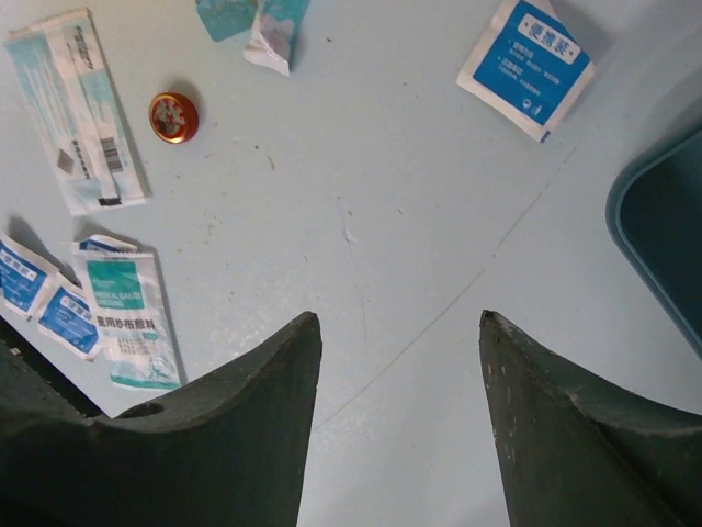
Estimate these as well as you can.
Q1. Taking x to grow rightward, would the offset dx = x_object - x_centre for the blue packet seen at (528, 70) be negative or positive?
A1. positive

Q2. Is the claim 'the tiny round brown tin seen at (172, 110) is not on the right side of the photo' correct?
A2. yes

